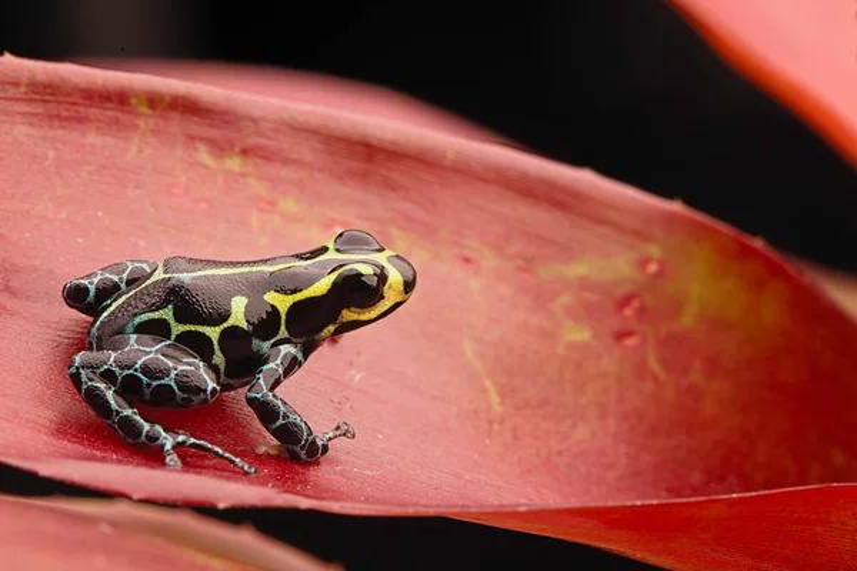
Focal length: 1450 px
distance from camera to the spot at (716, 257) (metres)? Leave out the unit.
0.082
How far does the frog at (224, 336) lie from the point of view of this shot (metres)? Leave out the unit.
0.072
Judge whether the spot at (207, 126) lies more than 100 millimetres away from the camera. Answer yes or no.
no
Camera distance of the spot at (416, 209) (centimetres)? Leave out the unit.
7.9
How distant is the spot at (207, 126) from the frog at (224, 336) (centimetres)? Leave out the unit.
1.1
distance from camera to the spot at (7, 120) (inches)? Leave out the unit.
2.8
